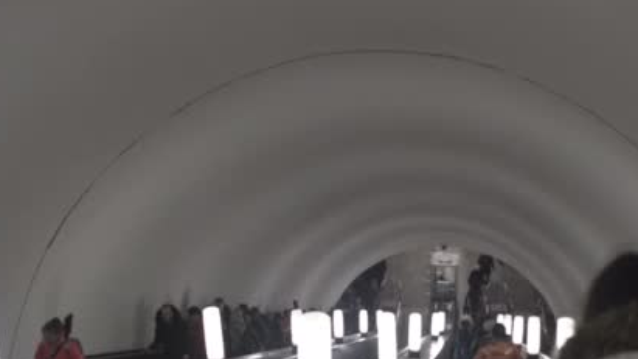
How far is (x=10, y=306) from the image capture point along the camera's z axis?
10.2m

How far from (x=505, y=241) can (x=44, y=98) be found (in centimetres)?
1533

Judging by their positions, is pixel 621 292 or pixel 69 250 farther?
pixel 69 250

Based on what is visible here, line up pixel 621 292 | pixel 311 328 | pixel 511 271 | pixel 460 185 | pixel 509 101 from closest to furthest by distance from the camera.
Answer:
pixel 621 292, pixel 311 328, pixel 509 101, pixel 460 185, pixel 511 271

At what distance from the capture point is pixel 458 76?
915 centimetres

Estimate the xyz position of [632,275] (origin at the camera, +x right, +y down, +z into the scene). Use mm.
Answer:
(896, 275, 2397)

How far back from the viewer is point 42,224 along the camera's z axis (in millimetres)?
10032

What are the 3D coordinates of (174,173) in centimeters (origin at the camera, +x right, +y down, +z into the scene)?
(-193, -8, 1155)

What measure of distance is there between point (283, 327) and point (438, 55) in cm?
1293

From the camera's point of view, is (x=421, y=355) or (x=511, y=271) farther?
(x=511, y=271)

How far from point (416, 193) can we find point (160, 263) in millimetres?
6014

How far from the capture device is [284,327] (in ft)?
67.0

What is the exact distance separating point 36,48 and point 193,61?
1.77 meters

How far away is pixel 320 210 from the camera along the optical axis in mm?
17409

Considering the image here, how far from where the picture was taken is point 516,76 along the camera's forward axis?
27.5 feet

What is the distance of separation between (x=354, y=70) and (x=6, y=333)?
5.14 meters

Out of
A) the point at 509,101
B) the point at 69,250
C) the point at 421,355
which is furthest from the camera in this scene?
the point at 421,355

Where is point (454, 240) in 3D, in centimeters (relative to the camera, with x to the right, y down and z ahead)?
(413, 185, 2591)

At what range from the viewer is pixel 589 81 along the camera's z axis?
7.48m

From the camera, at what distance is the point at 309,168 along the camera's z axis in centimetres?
1405

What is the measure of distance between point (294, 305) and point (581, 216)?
37.3 ft

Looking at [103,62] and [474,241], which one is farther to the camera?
[474,241]

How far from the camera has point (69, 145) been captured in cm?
897
